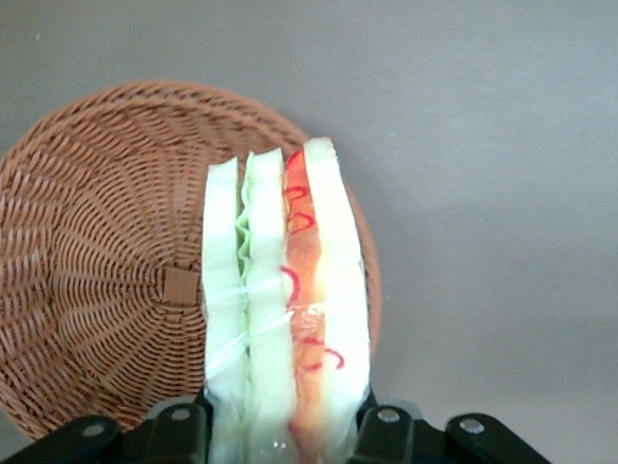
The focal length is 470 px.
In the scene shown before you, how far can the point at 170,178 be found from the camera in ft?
1.172

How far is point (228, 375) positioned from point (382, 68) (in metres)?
0.294

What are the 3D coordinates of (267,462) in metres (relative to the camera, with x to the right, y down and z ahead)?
(-0.010, 0.053, 0.110)

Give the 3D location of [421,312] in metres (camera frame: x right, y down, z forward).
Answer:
(0.090, 0.064, 0.373)

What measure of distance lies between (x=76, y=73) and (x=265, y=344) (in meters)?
0.337

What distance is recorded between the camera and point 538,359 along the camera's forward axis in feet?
1.219

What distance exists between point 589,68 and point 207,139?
0.293 m

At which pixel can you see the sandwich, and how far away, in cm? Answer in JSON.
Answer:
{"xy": [288, 290], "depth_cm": 12.7}

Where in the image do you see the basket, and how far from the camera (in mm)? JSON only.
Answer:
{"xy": [82, 278], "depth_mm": 370}

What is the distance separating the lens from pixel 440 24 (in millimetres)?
349

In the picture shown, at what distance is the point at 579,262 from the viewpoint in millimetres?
361

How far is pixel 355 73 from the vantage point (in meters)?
0.356

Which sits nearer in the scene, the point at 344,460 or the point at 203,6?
the point at 344,460

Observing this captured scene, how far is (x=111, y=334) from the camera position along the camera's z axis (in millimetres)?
374

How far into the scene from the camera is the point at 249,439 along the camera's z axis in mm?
112

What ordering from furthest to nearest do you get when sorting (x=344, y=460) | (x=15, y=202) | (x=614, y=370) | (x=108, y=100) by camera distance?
(x=614, y=370)
(x=15, y=202)
(x=108, y=100)
(x=344, y=460)

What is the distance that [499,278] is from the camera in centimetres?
36.7

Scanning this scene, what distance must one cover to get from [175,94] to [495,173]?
241 mm

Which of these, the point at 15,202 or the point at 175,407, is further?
the point at 15,202
